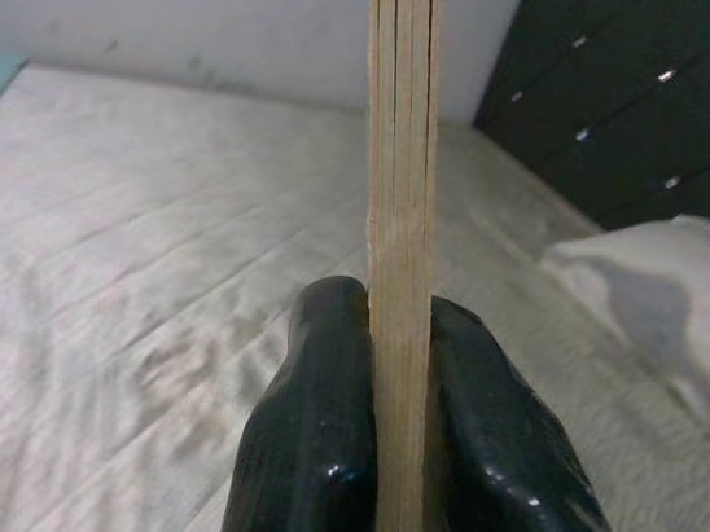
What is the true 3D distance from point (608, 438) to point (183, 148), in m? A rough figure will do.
0.87
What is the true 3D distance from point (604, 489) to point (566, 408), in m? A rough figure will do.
0.12
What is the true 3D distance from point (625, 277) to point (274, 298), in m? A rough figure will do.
0.59
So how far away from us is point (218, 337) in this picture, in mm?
637
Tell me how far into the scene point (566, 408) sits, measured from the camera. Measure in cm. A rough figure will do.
71
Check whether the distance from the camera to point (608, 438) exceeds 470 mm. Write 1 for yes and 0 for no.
1
